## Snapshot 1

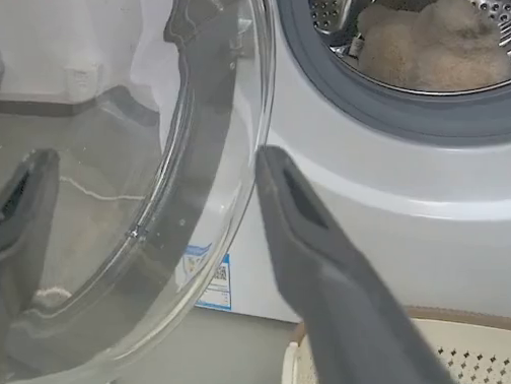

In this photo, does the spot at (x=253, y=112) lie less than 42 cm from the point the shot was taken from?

Yes.

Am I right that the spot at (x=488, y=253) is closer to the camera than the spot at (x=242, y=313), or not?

Yes.

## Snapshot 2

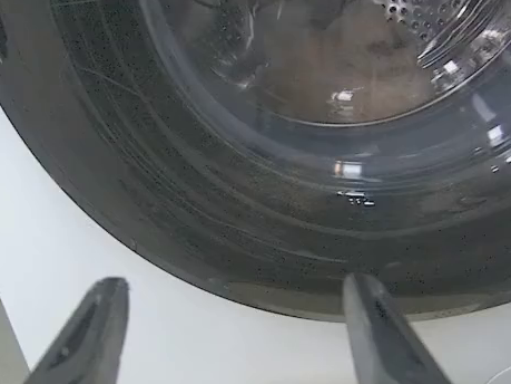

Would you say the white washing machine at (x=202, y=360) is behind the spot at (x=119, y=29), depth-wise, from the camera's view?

Yes.

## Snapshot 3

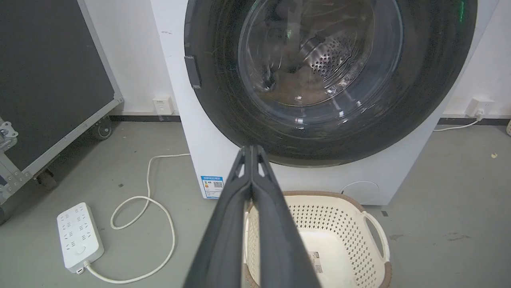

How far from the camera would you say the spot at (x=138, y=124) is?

It's roughly 118.7 cm from the lens.

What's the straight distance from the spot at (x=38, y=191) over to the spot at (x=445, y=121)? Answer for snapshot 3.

Around 197.1 cm, point to point.

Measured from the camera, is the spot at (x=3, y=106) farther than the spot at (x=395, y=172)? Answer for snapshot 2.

No.

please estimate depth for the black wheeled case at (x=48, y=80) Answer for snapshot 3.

Around 70.0 cm.

